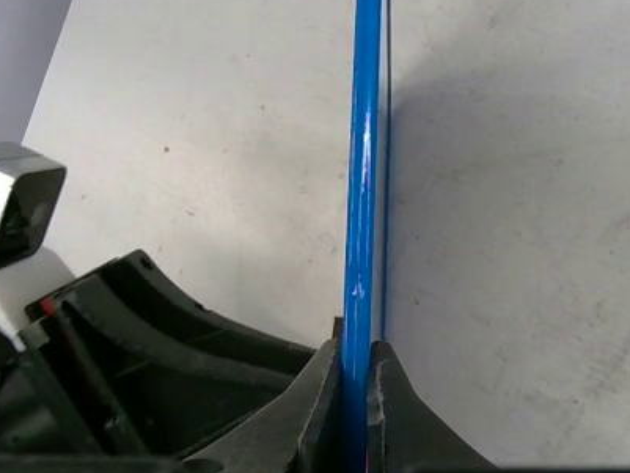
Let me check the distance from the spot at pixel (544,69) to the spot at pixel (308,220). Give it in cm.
16.1 cm.
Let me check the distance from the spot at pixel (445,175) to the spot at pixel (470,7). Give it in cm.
9.4 cm.
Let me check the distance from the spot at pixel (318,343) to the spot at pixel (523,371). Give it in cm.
12.8 cm.
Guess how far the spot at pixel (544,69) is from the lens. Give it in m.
0.299 m.
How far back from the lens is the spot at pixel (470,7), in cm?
33.7 cm.
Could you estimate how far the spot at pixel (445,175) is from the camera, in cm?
32.5 cm.
